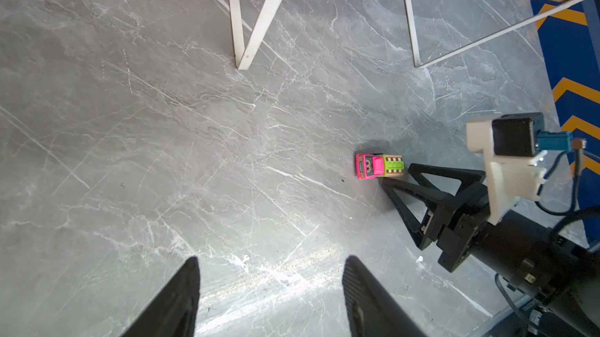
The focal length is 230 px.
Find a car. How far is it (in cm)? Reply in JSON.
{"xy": [377, 165], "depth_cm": 29.5}
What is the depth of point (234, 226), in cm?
24.1
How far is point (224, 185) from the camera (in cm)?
24.2
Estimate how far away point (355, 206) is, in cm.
29.4
